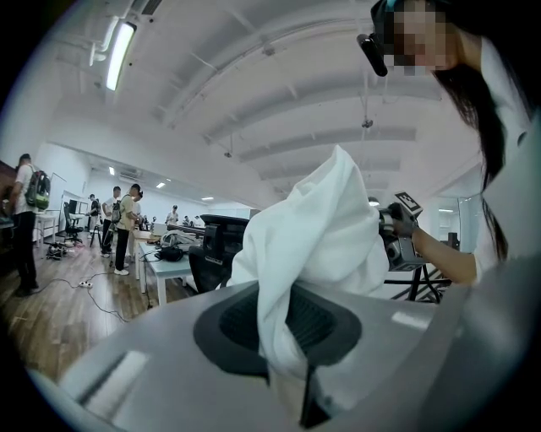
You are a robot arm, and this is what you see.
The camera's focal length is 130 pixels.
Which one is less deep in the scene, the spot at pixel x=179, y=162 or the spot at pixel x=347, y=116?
The spot at pixel x=347, y=116

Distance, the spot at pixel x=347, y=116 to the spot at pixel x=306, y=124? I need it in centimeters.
98 cm

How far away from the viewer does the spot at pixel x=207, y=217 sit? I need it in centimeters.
46 cm

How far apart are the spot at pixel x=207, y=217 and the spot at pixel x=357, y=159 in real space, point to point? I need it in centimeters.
460 cm

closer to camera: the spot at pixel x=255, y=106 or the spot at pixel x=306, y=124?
The spot at pixel x=255, y=106

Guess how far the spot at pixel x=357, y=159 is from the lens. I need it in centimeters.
341 cm

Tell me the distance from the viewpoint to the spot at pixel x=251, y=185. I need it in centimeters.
513 cm

